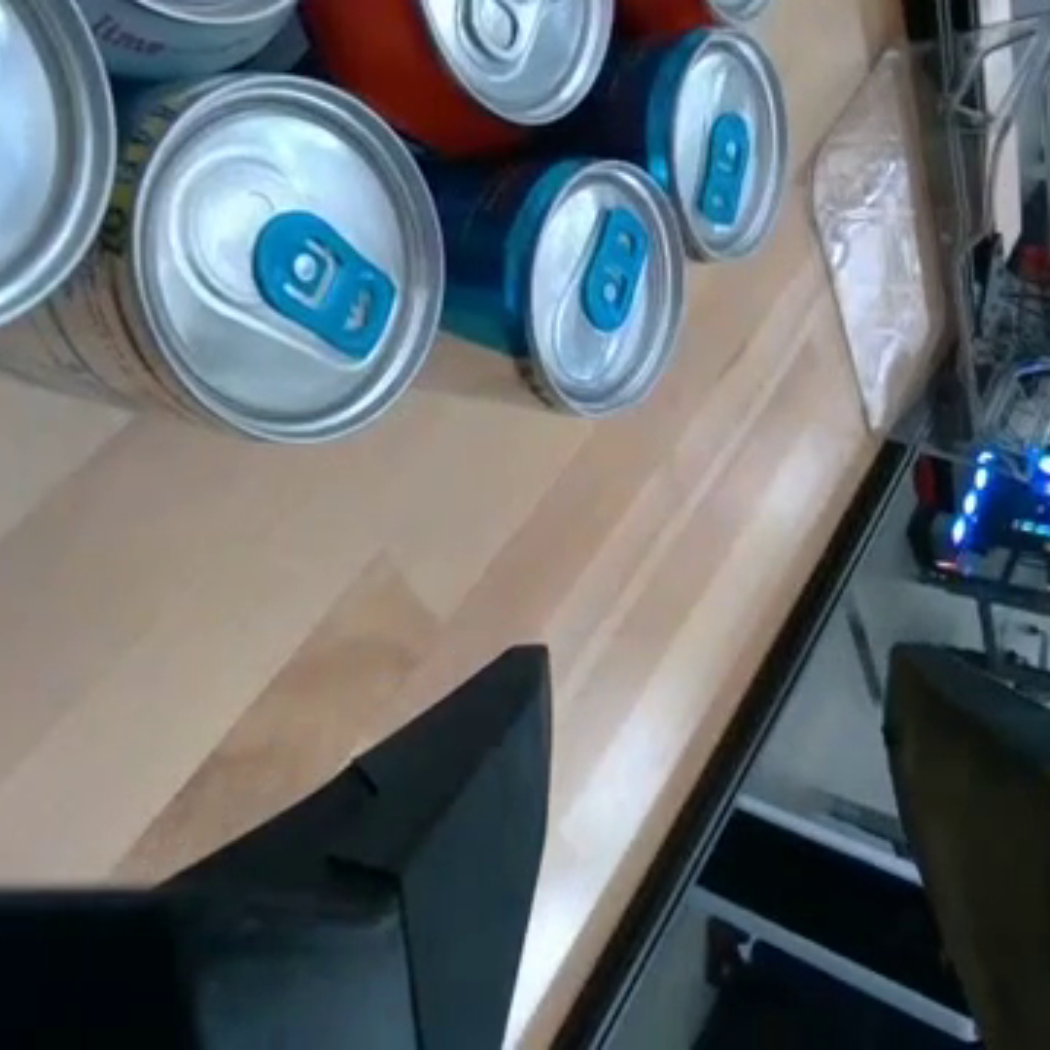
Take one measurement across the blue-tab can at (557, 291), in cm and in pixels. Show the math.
Real size ≈ 4.8 cm
Opposite edges: (554, 164), (560, 409)
Apparent size = √((560 - 554)² + (409 - 164)²) = 245 px
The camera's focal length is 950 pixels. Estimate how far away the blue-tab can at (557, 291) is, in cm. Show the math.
Depth = focal length · real size / apparent size = 950 · 4.8 / 245 = 18.6 cm
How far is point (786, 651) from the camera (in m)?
0.609
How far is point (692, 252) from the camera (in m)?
0.224
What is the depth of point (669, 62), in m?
0.210
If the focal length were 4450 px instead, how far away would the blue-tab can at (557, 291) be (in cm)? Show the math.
Depth = focal length · real size / apparent size = 4450 · 4.8 / 245 = 87.2 cm
